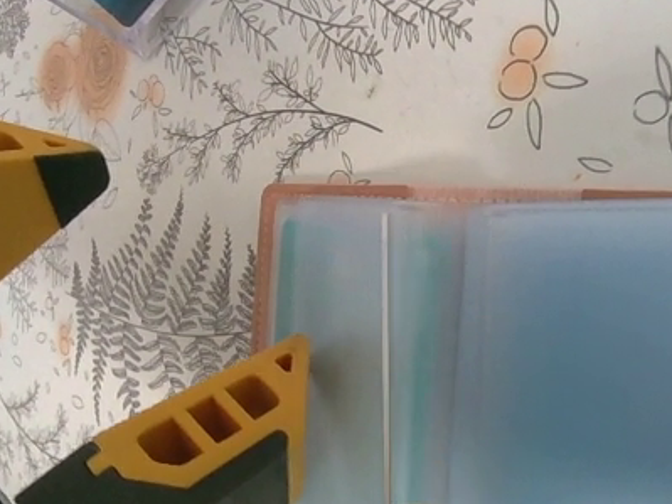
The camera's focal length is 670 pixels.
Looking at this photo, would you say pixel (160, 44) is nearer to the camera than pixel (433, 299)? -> Nope.
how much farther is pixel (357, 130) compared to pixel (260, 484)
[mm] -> 48mm.
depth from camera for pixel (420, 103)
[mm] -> 169mm.
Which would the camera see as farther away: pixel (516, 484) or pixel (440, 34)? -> Pixel (440, 34).
